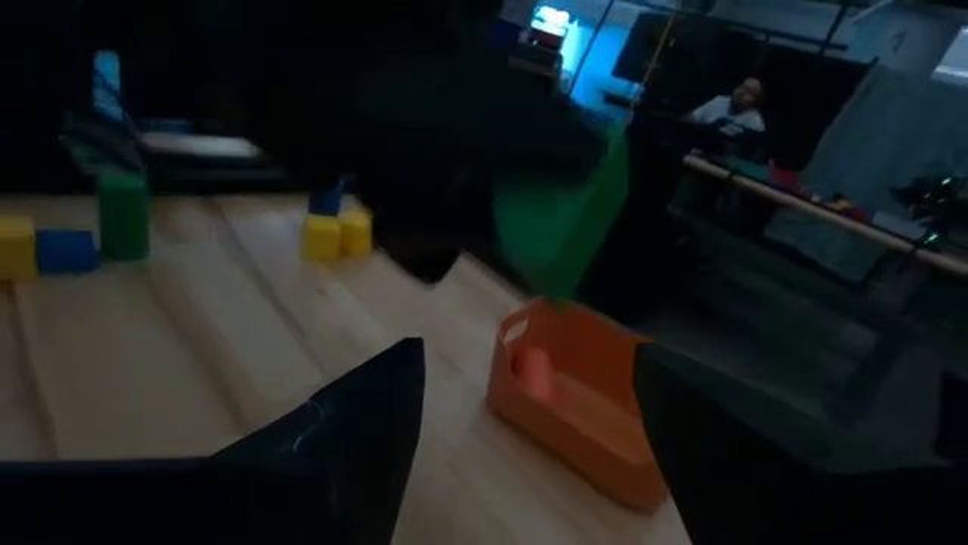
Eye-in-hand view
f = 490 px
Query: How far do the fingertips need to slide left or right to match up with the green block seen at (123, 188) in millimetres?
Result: left 275
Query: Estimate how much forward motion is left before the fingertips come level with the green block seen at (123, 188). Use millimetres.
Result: 254
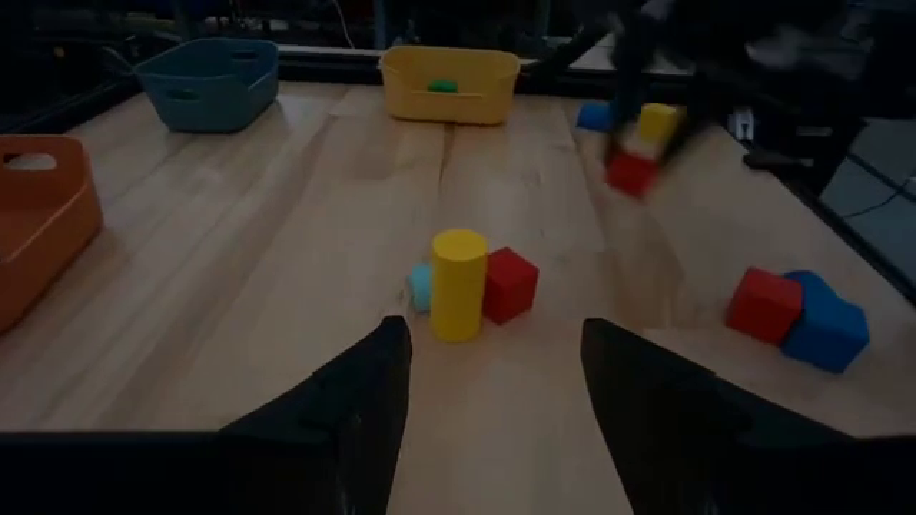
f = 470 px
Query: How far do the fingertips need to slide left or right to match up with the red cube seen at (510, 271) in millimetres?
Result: right 17
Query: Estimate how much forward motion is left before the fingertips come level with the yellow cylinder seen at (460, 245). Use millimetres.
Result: 128
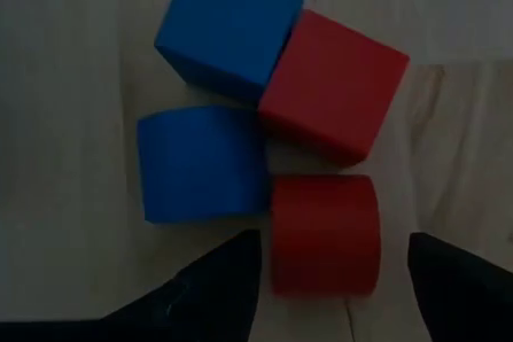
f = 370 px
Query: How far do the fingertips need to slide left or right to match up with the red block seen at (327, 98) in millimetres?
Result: left 5
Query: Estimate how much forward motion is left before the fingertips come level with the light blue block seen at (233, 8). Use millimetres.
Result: 12
